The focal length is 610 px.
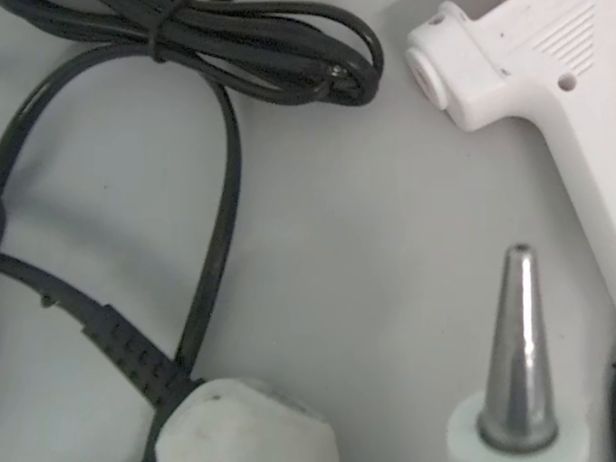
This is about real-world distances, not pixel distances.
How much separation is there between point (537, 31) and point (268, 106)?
2.94 inches

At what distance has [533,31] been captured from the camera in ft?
0.473

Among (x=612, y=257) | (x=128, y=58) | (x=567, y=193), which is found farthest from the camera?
(x=128, y=58)

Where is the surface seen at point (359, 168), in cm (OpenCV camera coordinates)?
(1.5, -1.6, 16.8)

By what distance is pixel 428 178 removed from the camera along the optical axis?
16.5 centimetres

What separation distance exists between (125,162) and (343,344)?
0.072 meters

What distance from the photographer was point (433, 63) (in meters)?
0.152

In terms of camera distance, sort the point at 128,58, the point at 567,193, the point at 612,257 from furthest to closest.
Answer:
the point at 128,58
the point at 567,193
the point at 612,257

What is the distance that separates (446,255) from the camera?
6.36 inches

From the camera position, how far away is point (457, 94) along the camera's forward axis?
14.9 centimetres

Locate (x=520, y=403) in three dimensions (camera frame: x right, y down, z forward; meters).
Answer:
(0.025, 0.019, 0.069)

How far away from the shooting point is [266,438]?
142mm

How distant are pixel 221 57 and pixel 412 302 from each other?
0.246ft

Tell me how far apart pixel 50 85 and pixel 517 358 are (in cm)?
14.8

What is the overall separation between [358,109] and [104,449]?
0.098 m

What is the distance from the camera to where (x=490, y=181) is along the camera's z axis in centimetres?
16.1

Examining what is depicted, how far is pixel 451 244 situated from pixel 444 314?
0.017m

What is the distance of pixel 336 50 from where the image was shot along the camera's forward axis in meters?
0.155

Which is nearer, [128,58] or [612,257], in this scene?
[612,257]

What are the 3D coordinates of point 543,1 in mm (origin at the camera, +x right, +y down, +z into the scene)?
(60, -55, 145)

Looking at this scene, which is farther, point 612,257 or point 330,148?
point 330,148

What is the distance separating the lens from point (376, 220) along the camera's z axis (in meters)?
0.166
